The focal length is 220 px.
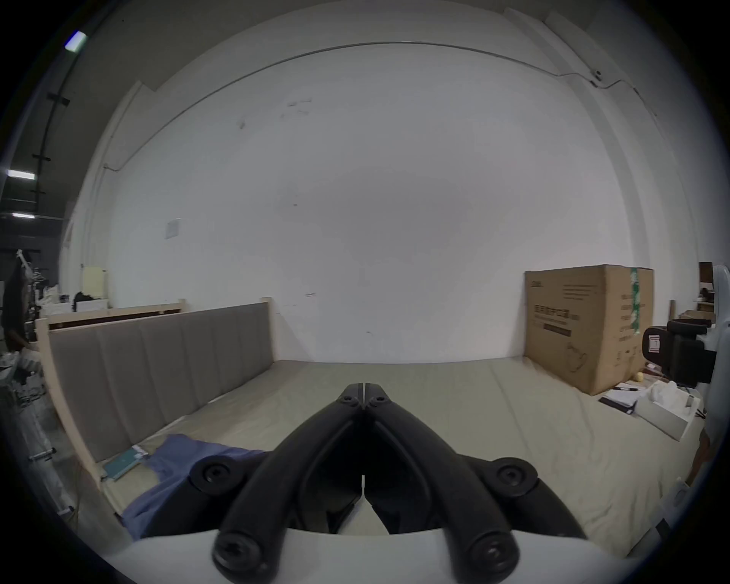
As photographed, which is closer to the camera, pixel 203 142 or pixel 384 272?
pixel 384 272

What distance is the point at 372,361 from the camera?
3.802ft

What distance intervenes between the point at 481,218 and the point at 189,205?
214.4 centimetres

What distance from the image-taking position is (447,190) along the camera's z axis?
1.079m

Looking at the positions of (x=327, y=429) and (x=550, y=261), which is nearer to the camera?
(x=327, y=429)

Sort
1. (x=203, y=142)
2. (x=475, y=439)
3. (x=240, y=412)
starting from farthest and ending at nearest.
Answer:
(x=203, y=142) > (x=240, y=412) > (x=475, y=439)

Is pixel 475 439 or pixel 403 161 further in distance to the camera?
pixel 403 161

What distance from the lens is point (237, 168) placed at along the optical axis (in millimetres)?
1234

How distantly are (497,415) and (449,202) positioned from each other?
105.1cm

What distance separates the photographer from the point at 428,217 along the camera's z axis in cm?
109.9

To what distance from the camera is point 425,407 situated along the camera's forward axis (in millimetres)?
657

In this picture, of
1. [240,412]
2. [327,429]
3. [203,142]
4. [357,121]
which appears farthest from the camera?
[203,142]

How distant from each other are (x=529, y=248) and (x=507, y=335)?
1.754 ft

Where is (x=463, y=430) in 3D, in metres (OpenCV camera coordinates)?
(0.281, 0.395, 0.498)

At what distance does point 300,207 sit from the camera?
46.57 inches

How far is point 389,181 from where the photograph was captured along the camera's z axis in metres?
1.116

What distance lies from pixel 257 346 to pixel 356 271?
66.2cm

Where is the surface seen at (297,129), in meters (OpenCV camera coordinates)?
(-0.470, -1.135, 1.172)

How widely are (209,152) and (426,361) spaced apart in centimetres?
230.4

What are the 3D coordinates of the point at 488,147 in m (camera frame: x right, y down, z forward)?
(0.784, -0.926, 1.026)

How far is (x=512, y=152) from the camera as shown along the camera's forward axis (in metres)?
1.003

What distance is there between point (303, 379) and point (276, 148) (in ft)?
4.793

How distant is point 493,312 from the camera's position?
42.16 inches
